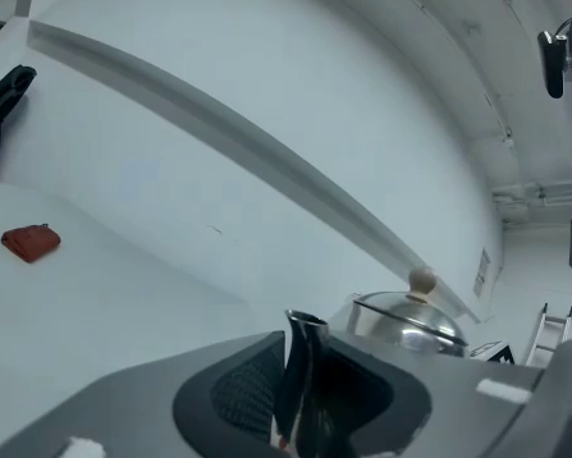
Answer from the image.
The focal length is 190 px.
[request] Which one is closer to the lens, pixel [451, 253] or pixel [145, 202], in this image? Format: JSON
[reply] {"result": "pixel [145, 202]"}
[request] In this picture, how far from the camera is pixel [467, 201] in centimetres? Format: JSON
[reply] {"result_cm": 139.1}
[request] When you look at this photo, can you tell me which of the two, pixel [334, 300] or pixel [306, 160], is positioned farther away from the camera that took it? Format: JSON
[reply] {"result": "pixel [334, 300]"}
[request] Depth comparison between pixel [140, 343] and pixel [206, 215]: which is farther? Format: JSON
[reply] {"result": "pixel [206, 215]"}
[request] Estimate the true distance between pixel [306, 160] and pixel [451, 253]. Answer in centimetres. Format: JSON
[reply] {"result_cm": 143.3}
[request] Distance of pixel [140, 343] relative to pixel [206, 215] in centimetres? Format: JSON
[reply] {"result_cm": 68.4}
